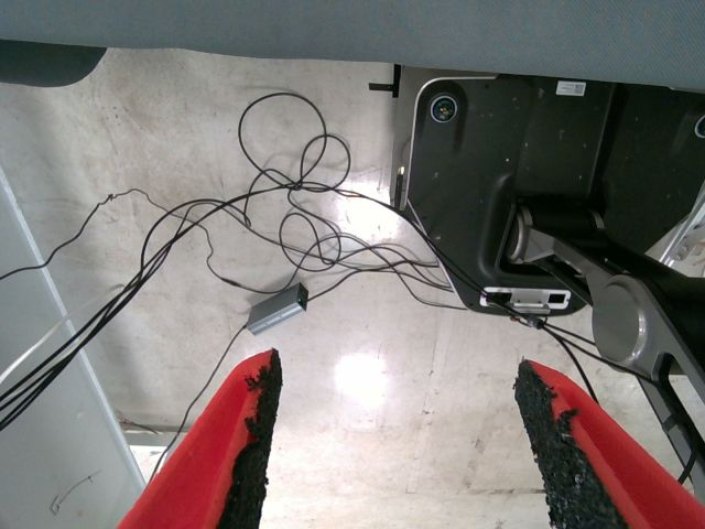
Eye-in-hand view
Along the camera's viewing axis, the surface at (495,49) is 0.200 m out.
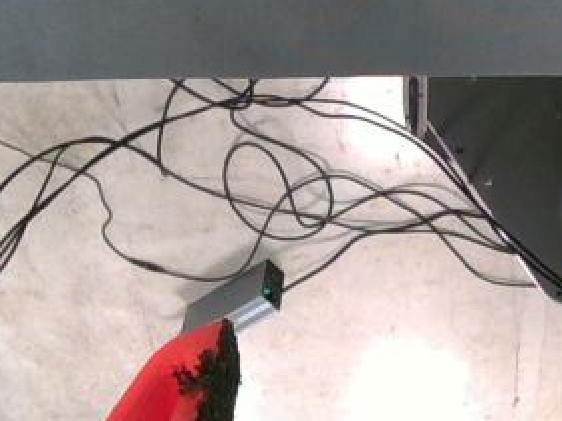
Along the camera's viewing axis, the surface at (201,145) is 1.297 m out.
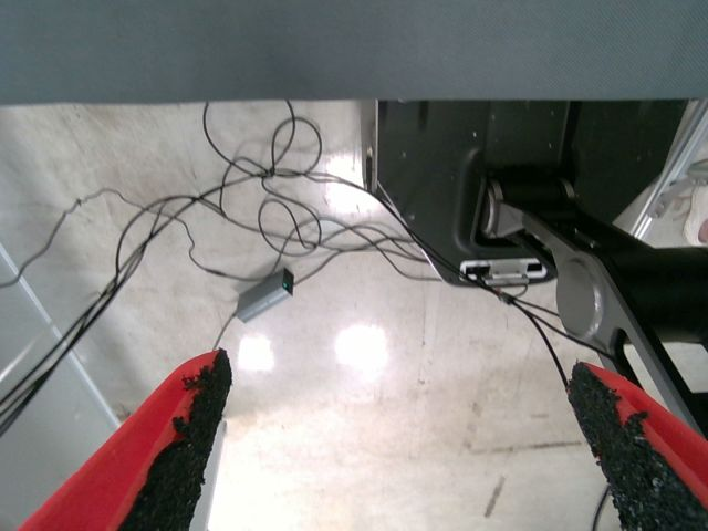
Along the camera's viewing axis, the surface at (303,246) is 1.335 m out.
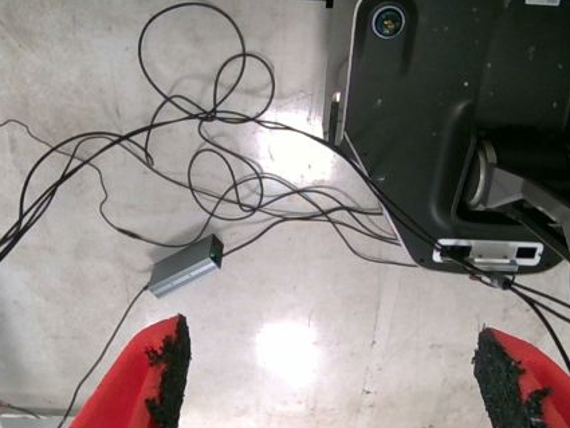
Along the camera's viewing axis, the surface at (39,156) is 1.239 m out.
